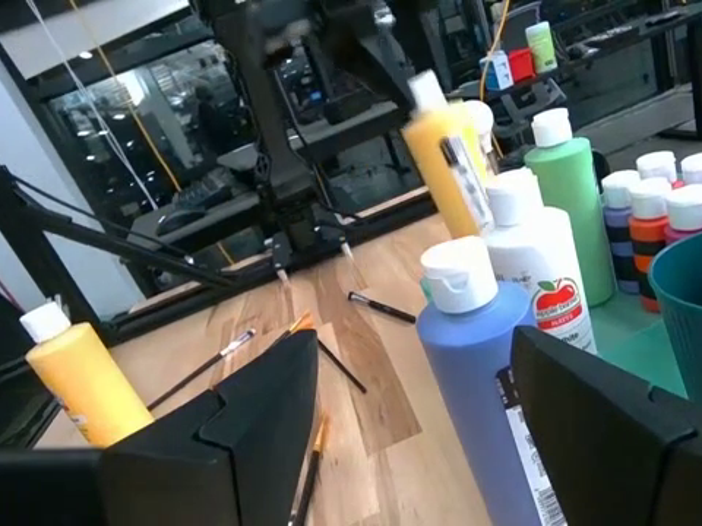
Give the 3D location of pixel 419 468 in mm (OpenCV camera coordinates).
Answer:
(46, 137, 312)

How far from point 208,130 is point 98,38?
0.874 meters

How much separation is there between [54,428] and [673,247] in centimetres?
66.1

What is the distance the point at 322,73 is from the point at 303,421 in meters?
1.381

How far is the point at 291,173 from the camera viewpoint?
2.284 feet

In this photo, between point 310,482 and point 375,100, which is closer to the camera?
point 310,482

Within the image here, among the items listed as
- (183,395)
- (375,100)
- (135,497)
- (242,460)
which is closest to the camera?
(135,497)

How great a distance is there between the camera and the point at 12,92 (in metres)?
2.939

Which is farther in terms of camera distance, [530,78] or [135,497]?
[530,78]

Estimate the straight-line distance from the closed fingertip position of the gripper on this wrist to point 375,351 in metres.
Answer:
0.359

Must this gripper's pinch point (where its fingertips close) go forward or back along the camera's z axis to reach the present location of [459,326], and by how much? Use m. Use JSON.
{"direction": "forward", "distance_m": 0.080}

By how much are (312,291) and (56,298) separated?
0.391 metres

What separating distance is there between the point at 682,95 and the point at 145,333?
4378 mm

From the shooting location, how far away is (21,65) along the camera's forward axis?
3.142m

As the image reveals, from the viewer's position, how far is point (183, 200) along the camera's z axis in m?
1.482

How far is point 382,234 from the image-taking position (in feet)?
2.535

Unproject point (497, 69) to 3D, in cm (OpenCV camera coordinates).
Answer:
(78.9, -103.7, 249.0)

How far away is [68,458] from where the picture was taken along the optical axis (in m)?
0.036

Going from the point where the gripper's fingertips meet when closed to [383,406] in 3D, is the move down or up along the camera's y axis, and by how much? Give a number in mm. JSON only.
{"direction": "down", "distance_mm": 98}

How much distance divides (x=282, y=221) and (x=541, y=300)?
55.1cm

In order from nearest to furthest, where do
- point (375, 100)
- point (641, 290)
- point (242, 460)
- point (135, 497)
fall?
point (135, 497) < point (242, 460) < point (641, 290) < point (375, 100)

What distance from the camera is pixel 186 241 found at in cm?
127.1

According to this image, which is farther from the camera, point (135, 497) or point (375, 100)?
point (375, 100)

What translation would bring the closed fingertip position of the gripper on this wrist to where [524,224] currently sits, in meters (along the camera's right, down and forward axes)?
(0.074, -0.039, 0.133)

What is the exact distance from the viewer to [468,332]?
0.184 m

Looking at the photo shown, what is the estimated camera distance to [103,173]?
340.8cm

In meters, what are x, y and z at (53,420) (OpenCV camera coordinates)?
(-0.372, 0.197, 0.610)
